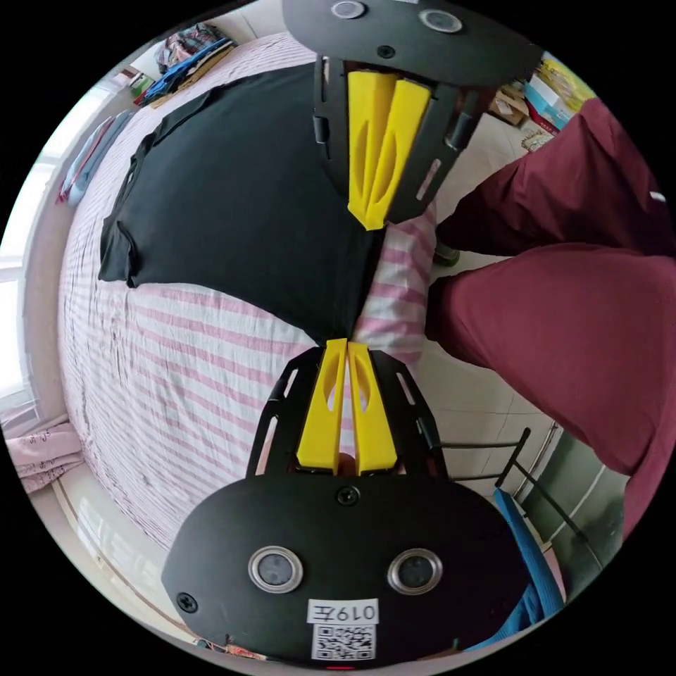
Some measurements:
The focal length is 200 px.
Which is nearer to the camera, would you say: the pink-striped bed at (x=176, y=394) or the black t-shirt at (x=240, y=190)?
Answer: the black t-shirt
Which is the more faraway one, the point at (x=191, y=214) or the point at (x=462, y=475)?
Answer: the point at (x=462, y=475)
What's the distance to the point at (x=475, y=264) from the camera position in meters?
Answer: about 0.675 m
Could you estimate how far the point at (x=289, y=179) is from the camera in meters?
Answer: about 0.169 m
Estimate depth: the point at (x=294, y=207). Use meters.
Answer: about 0.174 m
